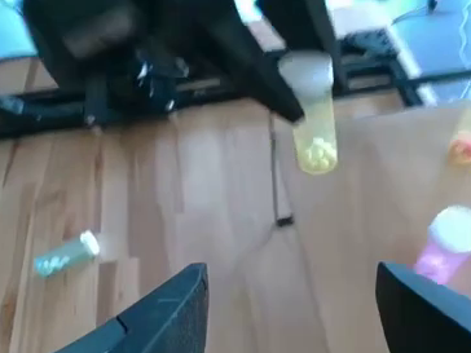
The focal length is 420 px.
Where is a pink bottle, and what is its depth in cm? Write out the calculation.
Pixel: (460, 225)
Edge pixels: (430, 227), (465, 259)
Span in the image = √((465 − 430)² + (259 − 227)²) = 47 px
Physical span ≈ 2.5 cm
Distance from the camera = focal length × physical span / span in the image = 420 × 2.5 / 47 = 22.3 cm
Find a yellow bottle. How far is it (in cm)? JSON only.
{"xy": [307, 69], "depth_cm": 18.3}
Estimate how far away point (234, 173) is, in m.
0.52
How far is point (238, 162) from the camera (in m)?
0.53
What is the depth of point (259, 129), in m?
0.56
